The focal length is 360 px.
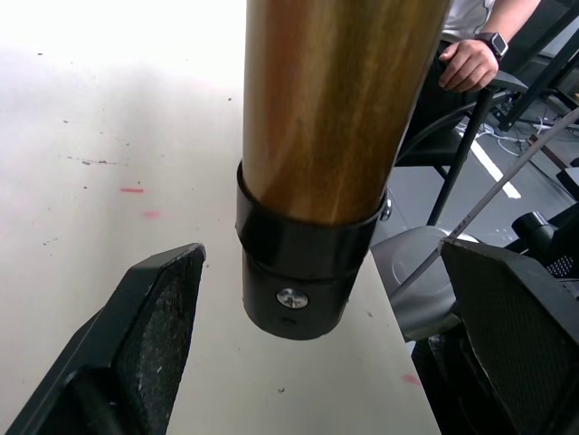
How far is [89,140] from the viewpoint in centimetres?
20.2

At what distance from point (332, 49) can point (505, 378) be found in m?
0.074

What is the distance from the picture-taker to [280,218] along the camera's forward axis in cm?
7.6

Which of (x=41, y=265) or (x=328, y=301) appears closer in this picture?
(x=328, y=301)

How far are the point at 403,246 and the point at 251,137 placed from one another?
0.306 m

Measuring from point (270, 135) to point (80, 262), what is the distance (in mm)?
126

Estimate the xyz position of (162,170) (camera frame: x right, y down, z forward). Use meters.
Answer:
(-0.073, -0.027, 0.203)

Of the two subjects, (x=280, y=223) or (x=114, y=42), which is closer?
(x=280, y=223)

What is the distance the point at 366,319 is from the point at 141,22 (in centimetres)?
31.4

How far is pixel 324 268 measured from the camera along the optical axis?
3.26 inches

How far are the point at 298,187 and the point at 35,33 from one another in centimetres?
29.2

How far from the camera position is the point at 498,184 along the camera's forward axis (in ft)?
0.900

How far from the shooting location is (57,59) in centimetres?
24.4

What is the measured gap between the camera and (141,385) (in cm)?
6.2

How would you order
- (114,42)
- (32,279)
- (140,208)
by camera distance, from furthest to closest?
(114,42) > (140,208) > (32,279)

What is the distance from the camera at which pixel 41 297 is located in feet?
0.455

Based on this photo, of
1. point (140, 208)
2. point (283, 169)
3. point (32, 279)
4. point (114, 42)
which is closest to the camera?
point (283, 169)

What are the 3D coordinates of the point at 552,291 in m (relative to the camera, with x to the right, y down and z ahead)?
(0.050, 0.014, 0.067)

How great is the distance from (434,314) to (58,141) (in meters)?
0.317

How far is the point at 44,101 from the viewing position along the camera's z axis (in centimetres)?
21.2

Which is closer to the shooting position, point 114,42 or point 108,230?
point 108,230

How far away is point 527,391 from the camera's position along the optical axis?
0.067 meters

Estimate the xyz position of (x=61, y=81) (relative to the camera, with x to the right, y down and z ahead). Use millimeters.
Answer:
(-150, -90, 230)
